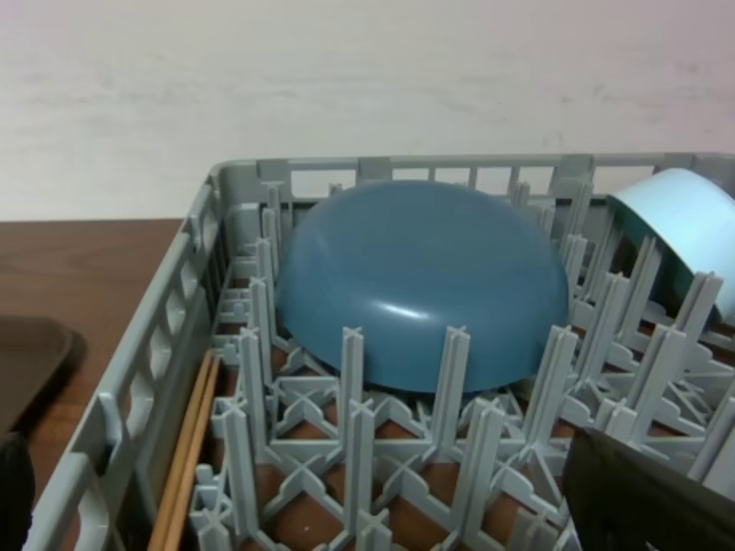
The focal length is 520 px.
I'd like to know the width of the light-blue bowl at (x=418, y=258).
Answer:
I'd say 17.7 centimeters.
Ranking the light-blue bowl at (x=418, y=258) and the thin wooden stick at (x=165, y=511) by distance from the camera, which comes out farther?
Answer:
The light-blue bowl lies farther out.
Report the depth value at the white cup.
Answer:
Maybe 33.9 centimeters.
